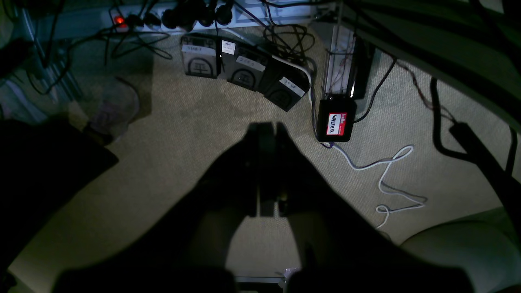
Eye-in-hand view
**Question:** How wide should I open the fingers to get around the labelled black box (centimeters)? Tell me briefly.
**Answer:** The labelled black box: about 10.3 centimeters.

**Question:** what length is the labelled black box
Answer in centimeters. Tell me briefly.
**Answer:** Estimated 14.5 centimeters.

